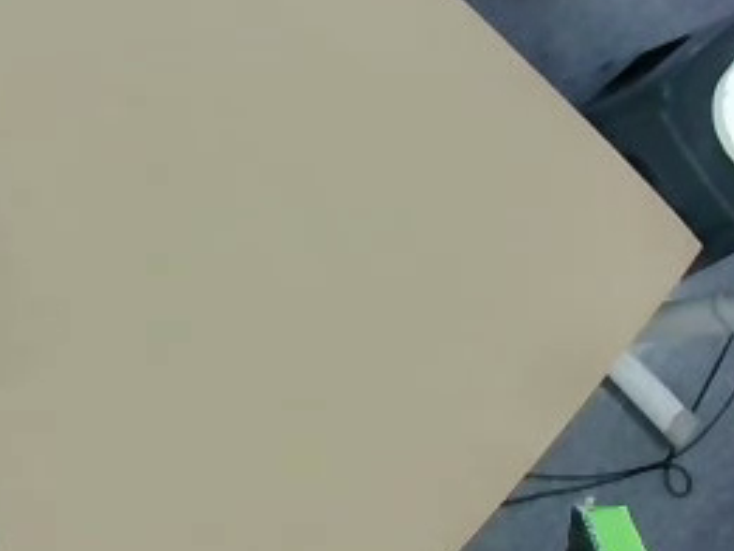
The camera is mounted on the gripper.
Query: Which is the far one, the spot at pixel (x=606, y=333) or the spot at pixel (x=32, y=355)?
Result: The spot at pixel (x=606, y=333).
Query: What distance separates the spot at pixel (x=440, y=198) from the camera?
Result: 733 mm.
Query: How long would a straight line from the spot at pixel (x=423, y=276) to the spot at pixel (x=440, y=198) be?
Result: 59 mm.
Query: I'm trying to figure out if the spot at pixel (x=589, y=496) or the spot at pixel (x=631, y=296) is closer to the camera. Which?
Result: The spot at pixel (x=631, y=296).
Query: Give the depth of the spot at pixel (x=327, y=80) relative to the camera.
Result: 724 mm.
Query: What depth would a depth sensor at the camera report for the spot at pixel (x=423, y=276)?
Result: 723 mm.
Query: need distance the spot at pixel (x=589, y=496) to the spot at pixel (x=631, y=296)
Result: 1047 mm.
